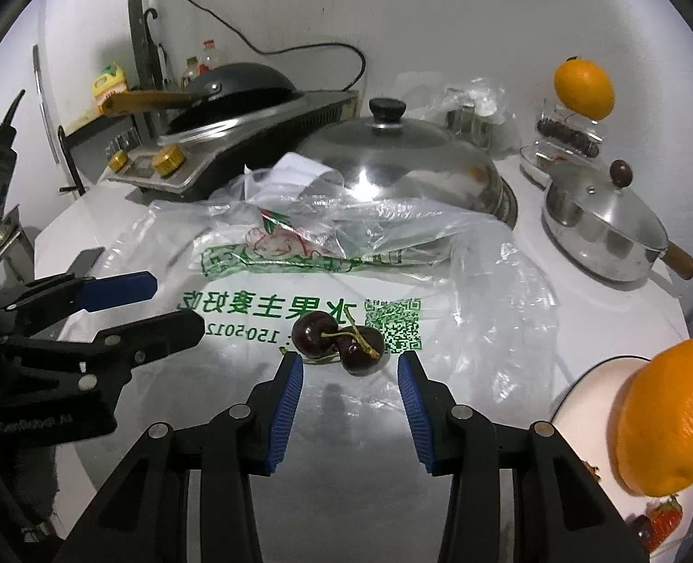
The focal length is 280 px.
- the printed plastic bag near [271, 305] camera range: 207 mm.
- depth to the white plate near [580, 392]: 109 mm.
- the spot at pixel [534, 389] to the spot at pixel [426, 451] depth separation: 29 mm.
